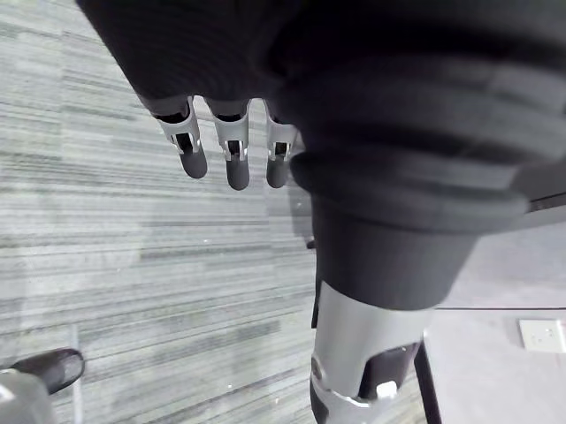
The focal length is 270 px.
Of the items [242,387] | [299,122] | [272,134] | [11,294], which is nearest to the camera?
[299,122]

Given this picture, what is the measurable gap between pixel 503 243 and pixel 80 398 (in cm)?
110.2

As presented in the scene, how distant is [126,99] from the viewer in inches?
25.67

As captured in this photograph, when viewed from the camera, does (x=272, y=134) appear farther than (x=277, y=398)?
No

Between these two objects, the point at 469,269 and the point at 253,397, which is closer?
the point at 253,397

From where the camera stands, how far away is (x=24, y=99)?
54.2cm

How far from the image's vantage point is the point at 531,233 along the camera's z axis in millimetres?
745

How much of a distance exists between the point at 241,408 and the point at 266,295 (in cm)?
26.4

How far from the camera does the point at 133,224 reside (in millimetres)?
595

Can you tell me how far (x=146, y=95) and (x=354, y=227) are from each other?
0.275 ft

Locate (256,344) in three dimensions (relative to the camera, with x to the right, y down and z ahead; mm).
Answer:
(-86, 318, 687)

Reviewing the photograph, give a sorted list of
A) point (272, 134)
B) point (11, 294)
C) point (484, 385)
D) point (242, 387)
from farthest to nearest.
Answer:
point (484, 385)
point (242, 387)
point (11, 294)
point (272, 134)

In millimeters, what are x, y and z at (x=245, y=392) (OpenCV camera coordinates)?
(-109, 416, 646)

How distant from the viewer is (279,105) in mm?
65

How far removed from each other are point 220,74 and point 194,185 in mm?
665

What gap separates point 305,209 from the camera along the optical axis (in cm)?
89.4

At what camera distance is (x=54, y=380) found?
1.470ft

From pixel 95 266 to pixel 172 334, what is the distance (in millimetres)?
215

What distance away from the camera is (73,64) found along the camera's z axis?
1.993 ft

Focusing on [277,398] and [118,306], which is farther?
[277,398]

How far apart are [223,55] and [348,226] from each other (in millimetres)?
52

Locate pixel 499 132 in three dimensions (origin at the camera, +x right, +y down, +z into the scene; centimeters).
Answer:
(3.7, -1.6, 4.8)

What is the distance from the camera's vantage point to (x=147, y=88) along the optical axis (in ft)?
0.281
